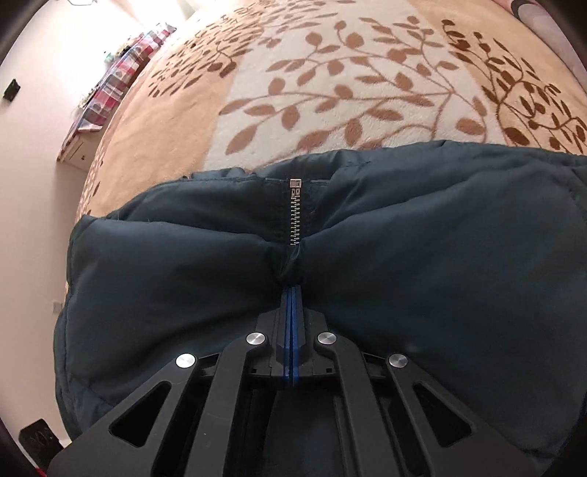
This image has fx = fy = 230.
### What's the 3D distance the spot at pixel (190, 260) to the spot at pixel (382, 65)?
1) 35.7 centimeters
2) 21.3 centimeters
2) 21.3 centimeters

### The dark teal padded jacket at (403, 257) nearer to the lens than the leaf-patterned blanket at (330, 92)?
1) No
2) Yes
2) Yes

### How far from the camera would you say the spot at pixel (211, 245) is?
1) 21.5 centimeters
2) 10.1 centimeters
3) 4.7 centimeters
2) 10.1 centimeters

### Which is more close to camera, the spot at pixel (228, 389) or the spot at pixel (127, 164)?
1) the spot at pixel (228, 389)
2) the spot at pixel (127, 164)
1) the spot at pixel (228, 389)

